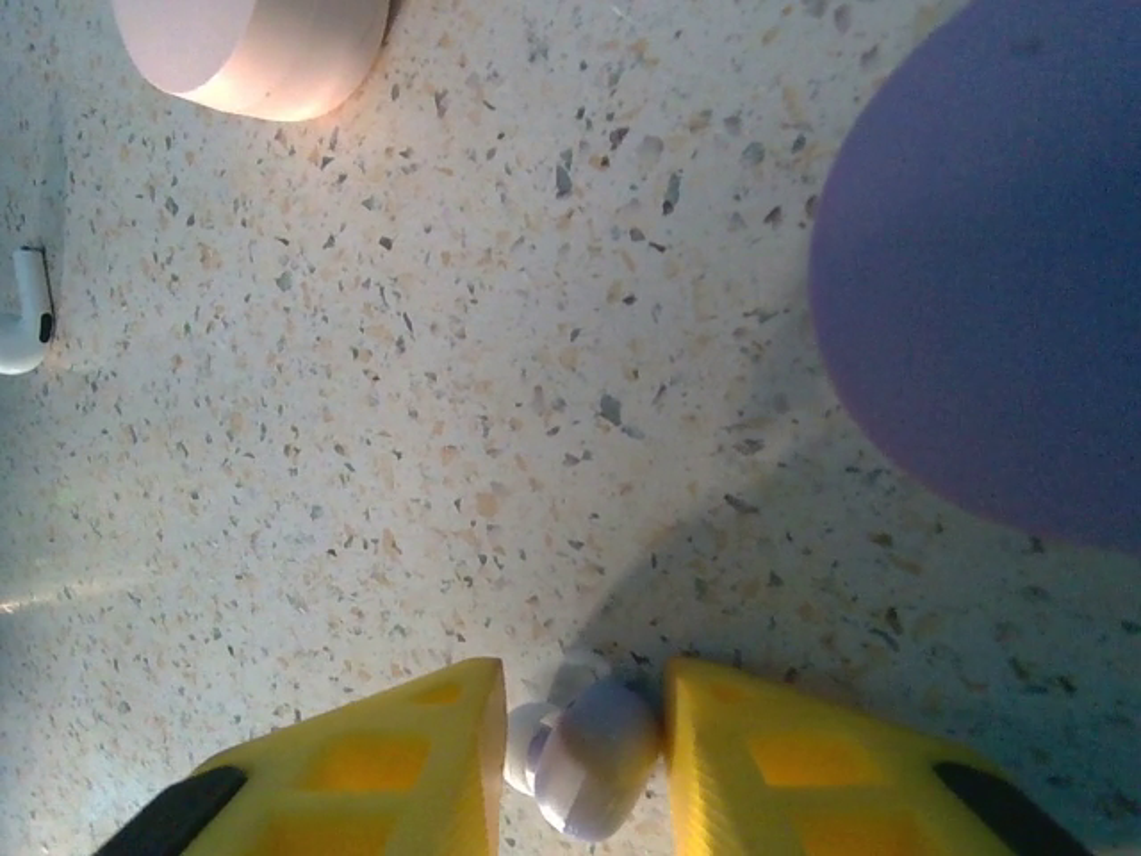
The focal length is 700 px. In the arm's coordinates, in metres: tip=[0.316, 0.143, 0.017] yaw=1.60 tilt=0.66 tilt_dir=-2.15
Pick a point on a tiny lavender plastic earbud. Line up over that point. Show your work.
Tiny lavender plastic earbud: pixel (598, 758)
Spot straight below the gripper: (583, 694)
Gap right in the picture ≈ 0.004 m
Gap up in the picture ≈ -0.006 m
Picture right, in the arm's axes = (cos(yaw), sin(yaw)) = (cos(1.60), sin(1.60)) = (-0.029, 1.000)
Picture up, in the arm's axes = (-sin(yaw), cos(yaw)) = (-1.000, -0.029)
Move = gap right × picture right + gap up × picture up = 0.004 × (-0.029, 1.000) + (-0.006) × (-1.000, -0.029) = (0.006, 0.004) m
Goal = tip + move = (0.316, 0.143) + (0.006, 0.004) = (0.322, 0.147) m
Distance to move = √(0.006² + 0.004²) = 0.007 m
Already lined up (within 0.02 m)? 0.007 < 0.02, so yes
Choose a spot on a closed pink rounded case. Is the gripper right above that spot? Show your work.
Closed pink rounded case: pixel (252, 43)
Spot straight below the gripper: (583, 694)
Gap right in the picture ≈ -0.040 m
Gap up in the picture ≈ 0.086 m
Picture right, in the arm's axes = (cos(yaw), sin(yaw)) = (cos(1.60), sin(1.60)) = (-0.029, 1.000)
Picture up, in the arm's axes = (-sin(yaw), cos(yaw)) = (-1.000, -0.029)
Move = gap right × picture right + gap up × picture up = -0.040 × (-0.029, 1.000) + 0.086 × (-1.000, -0.029) = (-0.085, -0.042) m
Goal = tip + move = (0.316, 0.143) + (-0.085, -0.042) = (0.231, 0.101) m
Distance to move = √((-0.085)² + (-0.042)²) = 0.095 m
Lined up (within 0.02 m)? 0.095 ≥ 0.02, so no
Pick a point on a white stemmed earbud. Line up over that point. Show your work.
White stemmed earbud: pixel (22, 312)
Spot straight below the gripper: (583, 694)
Gap right in the picture ≈ -0.168 m
Gap up in the picture ≈ 0.059 m
Picture right, in the arm's axes = (cos(yaw), sin(yaw)) = (cos(1.60), sin(1.60)) = (-0.029, 1.000)
Picture up, in the arm's axes = (-sin(yaw), cos(yaw)) = (-1.000, -0.029)
Move = gap right × picture right + gap up × picture up = -0.168 × (-0.029, 1.000) + 0.059 × (-1.000, -0.029) = (-0.054, -0.170) m
Goal = tip + move = (0.316, 0.143) + (-0.054, -0.170) = (0.262, -0.027) m
Distance to move = √((-0.054)² + (-0.170)²) = 0.178 m
Already lined up (within 0.02 m)? 0.178 ≥ 0.02, so no
